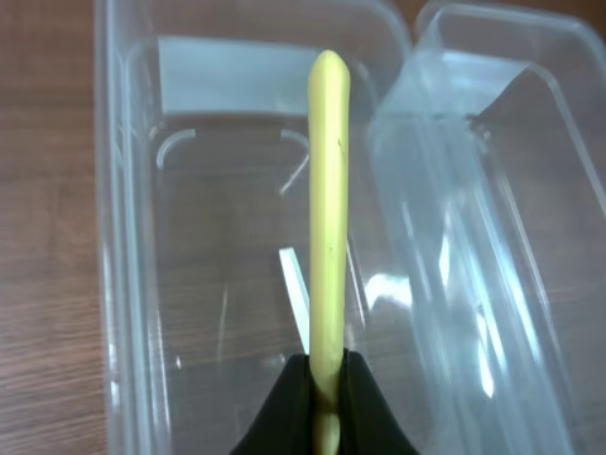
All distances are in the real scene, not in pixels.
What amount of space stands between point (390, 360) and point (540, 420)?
0.113 m

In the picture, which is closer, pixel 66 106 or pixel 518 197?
pixel 66 106

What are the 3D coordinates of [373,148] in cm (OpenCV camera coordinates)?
(5.0, -5.6, 28.6)

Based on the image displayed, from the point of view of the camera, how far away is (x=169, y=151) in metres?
0.246

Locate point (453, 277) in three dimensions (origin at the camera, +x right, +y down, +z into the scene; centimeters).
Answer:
(10.2, 3.4, 27.1)

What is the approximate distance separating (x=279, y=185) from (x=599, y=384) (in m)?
0.263

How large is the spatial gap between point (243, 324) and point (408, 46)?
165 mm

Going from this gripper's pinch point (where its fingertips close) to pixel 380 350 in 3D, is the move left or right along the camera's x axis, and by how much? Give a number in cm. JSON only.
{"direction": "right", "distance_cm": 4.1}

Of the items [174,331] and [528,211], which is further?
[528,211]

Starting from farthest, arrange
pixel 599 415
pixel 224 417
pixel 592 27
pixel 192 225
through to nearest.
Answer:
pixel 592 27 → pixel 599 415 → pixel 192 225 → pixel 224 417

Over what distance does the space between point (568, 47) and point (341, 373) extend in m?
0.259

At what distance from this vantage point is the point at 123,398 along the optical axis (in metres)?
0.199

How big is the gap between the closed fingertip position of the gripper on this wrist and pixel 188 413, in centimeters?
13.8

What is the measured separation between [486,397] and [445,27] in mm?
222

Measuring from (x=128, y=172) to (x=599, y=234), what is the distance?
35.5 centimetres

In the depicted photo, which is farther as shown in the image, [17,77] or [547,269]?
[547,269]

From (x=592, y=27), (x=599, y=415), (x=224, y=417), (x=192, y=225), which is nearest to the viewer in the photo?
(x=224, y=417)

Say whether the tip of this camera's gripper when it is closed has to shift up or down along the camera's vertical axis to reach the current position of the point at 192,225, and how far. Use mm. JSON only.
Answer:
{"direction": "up", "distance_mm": 35}

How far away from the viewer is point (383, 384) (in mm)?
234

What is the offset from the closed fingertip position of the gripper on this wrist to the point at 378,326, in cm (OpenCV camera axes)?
(4.0, 2.6, 15.0)

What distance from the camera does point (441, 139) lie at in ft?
0.623

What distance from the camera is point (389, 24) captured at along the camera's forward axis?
192 millimetres

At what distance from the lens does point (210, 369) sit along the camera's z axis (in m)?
0.213

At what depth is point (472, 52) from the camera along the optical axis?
243 millimetres

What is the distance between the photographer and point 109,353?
0.670 ft

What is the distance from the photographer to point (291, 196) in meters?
0.257

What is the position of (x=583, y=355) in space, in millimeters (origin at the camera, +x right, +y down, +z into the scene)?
(201, 92, 278)
